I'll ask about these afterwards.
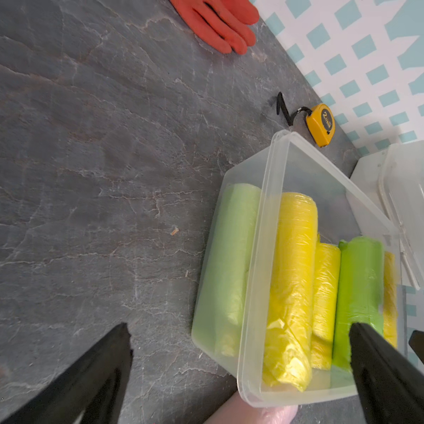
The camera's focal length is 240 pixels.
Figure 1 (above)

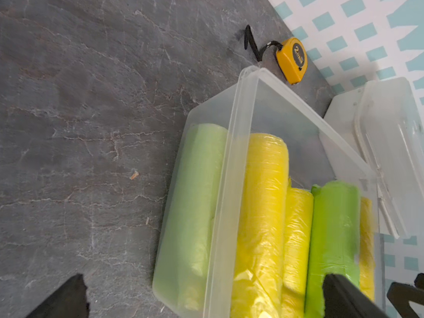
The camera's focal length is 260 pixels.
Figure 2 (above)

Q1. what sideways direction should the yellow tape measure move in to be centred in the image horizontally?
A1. left

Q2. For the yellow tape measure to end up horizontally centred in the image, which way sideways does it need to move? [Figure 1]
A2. left

